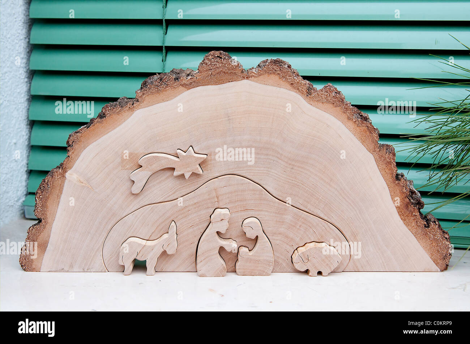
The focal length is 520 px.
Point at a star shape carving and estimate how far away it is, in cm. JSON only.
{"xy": [189, 162], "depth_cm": 54.7}
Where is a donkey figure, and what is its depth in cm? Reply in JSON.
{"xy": [147, 250], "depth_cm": 55.3}
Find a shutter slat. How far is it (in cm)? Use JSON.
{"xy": [96, 34], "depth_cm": 72.2}
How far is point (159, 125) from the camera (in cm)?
54.8
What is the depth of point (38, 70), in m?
0.753
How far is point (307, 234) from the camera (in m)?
0.561
